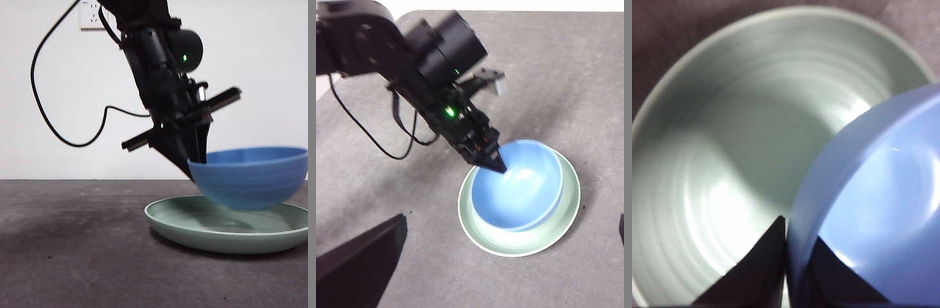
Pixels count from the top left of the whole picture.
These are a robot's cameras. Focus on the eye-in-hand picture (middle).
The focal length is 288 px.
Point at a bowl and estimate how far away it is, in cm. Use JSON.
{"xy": [516, 182], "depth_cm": 47.2}
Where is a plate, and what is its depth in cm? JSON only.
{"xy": [569, 212], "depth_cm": 44.2}
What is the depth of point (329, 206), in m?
0.563
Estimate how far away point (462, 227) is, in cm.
44.5
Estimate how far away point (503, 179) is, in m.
0.475
